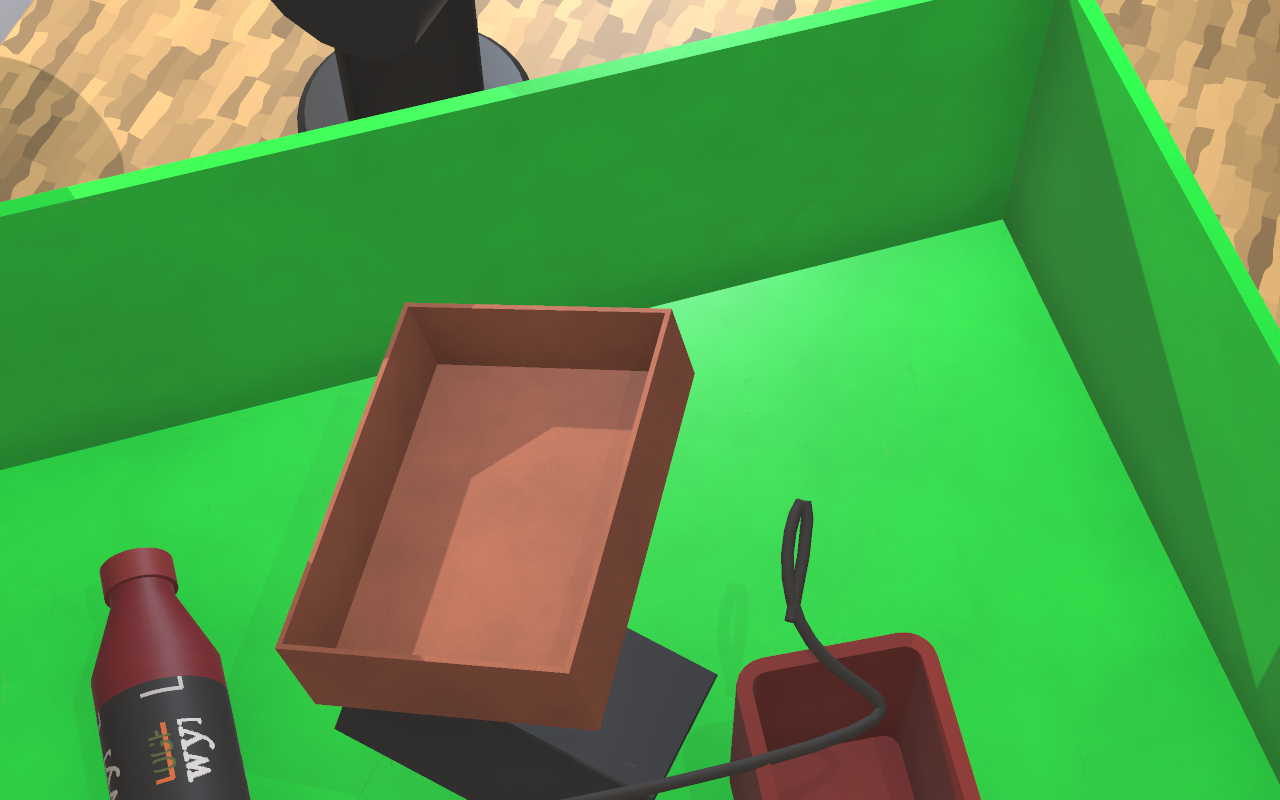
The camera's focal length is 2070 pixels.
* **distance point (861,318) to the tray at (493,514):** 25 cm.
* **camera range to point (620,359):** 80 cm.
* **camera-to-bottle at (161,691) distance:** 80 cm.
* **nearer to lens (point (861,318) / the tray at (493,514)):** The tray at (493,514).
* **point (383,749) depth estimate:** 78 cm.
